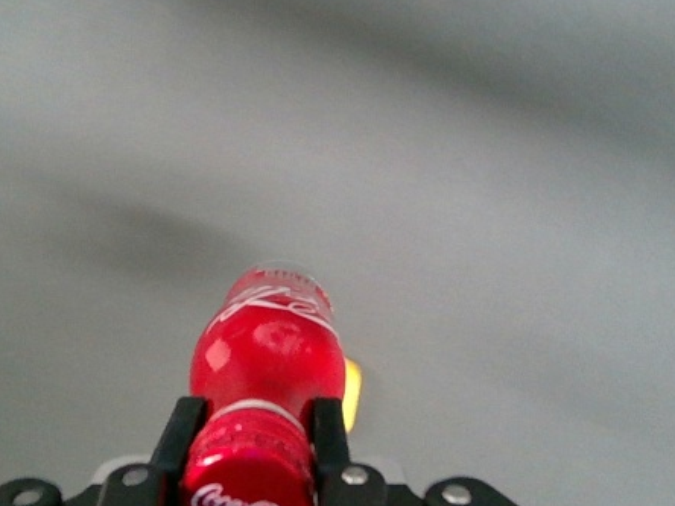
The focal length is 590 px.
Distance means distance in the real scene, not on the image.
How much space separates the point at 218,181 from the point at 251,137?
0.161 feet

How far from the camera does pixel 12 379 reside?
0.546 m

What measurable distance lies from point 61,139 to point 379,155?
281 millimetres

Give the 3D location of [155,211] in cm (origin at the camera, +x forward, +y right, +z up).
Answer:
(51.5, -16.3, 3.7)

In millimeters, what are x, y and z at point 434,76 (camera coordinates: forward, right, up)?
(500, 81, 150)

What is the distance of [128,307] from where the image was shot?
0.535 metres

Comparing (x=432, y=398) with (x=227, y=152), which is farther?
(x=432, y=398)

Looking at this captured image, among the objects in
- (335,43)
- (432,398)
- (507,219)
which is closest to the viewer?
(335,43)

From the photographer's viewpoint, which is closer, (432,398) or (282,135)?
(282,135)

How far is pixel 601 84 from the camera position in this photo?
1.669 ft

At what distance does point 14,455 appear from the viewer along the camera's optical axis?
1.850ft

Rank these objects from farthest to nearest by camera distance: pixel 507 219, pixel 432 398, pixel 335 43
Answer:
pixel 432 398
pixel 507 219
pixel 335 43

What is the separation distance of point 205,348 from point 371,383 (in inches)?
16.28

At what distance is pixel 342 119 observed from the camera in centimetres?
50.4

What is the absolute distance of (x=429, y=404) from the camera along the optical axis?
0.570m

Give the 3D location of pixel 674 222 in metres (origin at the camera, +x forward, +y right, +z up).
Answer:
(0.540, 0.296, 0.028)

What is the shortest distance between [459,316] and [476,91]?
0.201 meters

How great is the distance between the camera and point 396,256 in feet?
1.755

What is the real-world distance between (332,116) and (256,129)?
67 mm

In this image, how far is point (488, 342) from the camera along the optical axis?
21.98 inches

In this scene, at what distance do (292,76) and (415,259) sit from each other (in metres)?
0.194

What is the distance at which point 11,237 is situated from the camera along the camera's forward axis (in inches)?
20.24

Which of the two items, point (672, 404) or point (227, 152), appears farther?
point (672, 404)
